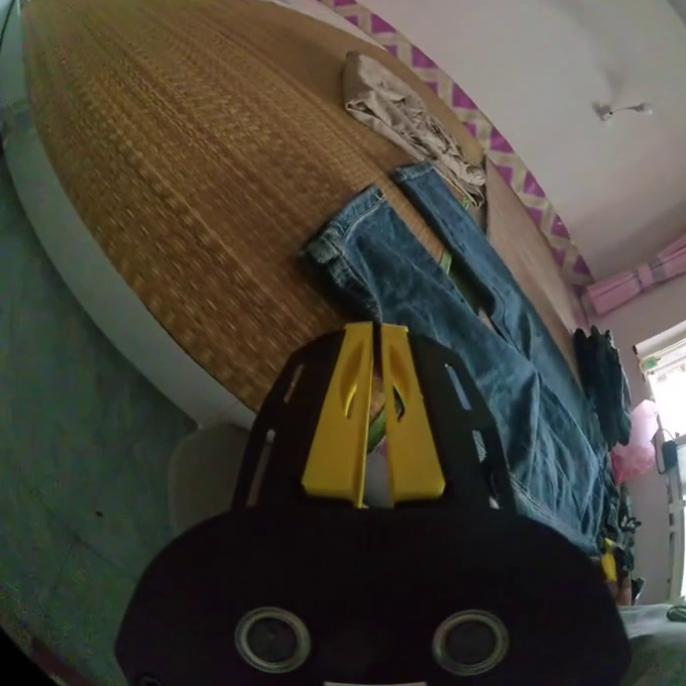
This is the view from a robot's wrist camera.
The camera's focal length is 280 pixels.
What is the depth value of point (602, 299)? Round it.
Around 169 centimeters.
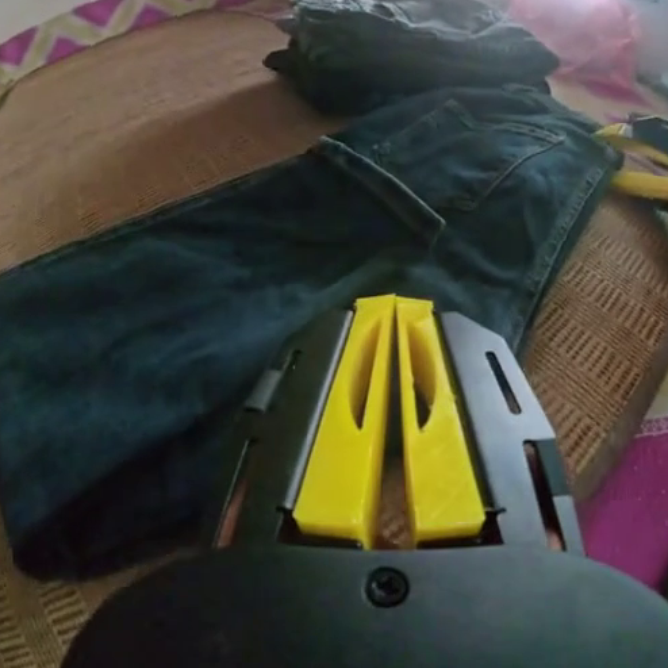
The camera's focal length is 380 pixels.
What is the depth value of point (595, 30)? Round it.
Around 70 centimeters.
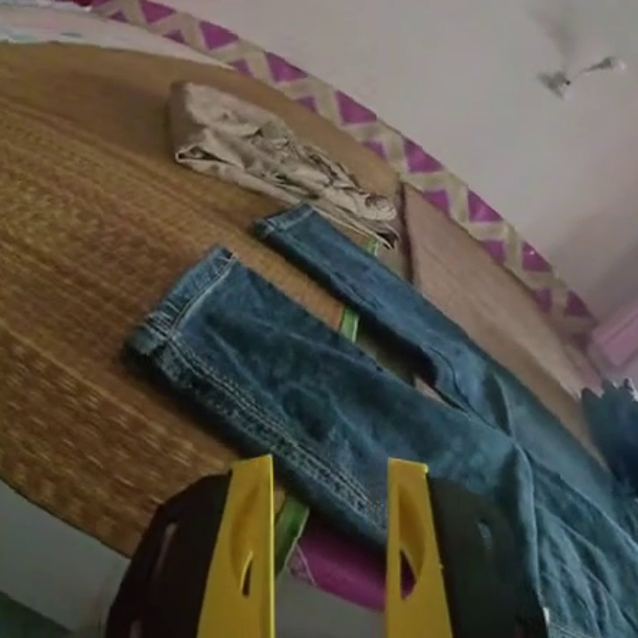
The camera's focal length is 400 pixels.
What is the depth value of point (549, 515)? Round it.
Around 44 centimeters.
